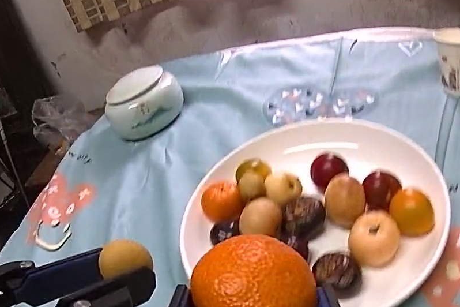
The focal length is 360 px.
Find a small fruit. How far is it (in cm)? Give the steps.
Pixel: (346, 201)
Edges: (332, 221), (356, 180)
Span in the image = √((356 − 332)² + (221 − 180)²) = 48 px
Real span ≈ 4.2 cm
Distance = focal length × real span ÷ span in the image = 360 × 4.2 ÷ 48 = 31.5 cm
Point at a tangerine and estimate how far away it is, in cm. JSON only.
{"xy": [253, 289], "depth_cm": 10.3}
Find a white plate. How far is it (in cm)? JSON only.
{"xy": [368, 146], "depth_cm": 36.9}
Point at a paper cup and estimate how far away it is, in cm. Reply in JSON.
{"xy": [457, 44], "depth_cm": 36.1}
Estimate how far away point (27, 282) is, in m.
0.134
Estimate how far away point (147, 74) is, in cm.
53.8
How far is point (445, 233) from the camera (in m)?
0.253
